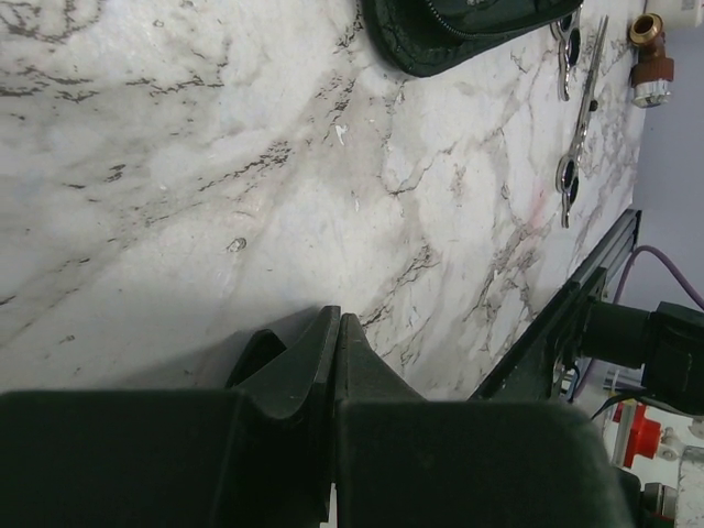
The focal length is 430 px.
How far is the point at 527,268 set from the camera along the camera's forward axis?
31.5 cm

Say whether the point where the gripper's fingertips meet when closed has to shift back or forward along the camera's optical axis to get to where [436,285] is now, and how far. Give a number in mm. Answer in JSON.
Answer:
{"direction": "forward", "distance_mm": 61}

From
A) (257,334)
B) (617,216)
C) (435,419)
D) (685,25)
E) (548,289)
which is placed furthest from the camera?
(617,216)

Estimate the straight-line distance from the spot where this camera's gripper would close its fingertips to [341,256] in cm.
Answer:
2.3

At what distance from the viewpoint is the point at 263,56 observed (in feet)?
0.37

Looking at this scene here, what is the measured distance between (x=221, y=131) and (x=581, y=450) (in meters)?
0.10

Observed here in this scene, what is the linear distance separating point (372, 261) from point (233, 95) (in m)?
0.08

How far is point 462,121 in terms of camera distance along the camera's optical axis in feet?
0.66

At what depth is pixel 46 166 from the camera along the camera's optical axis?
0.08 meters

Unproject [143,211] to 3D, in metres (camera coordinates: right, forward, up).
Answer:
(-0.048, 0.096, 0.013)

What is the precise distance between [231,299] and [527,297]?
0.27 meters

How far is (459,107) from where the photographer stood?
19.4cm

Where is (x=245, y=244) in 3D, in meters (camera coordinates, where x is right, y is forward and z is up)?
(-0.030, 0.119, 0.007)

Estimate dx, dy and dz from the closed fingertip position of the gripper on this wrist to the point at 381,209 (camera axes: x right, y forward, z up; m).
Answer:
(0.016, 0.015, 0.041)

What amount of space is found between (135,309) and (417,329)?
0.437ft

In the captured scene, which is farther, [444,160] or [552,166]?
[552,166]

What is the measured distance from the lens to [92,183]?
0.09 m

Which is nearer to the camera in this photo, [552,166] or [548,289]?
[552,166]

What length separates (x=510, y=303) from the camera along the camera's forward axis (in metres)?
0.30

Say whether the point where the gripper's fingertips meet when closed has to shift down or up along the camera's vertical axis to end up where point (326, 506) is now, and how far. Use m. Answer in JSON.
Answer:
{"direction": "down", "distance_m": 0.032}

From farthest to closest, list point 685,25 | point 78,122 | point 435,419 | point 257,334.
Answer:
point 685,25, point 257,334, point 78,122, point 435,419

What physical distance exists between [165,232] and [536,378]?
1.226 feet

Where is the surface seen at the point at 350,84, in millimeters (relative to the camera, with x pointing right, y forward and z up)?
(-1, 139, 60)

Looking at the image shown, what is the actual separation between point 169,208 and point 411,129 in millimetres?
104

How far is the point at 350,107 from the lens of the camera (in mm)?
141

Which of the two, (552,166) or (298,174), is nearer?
(298,174)

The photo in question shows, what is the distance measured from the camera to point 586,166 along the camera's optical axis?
391mm
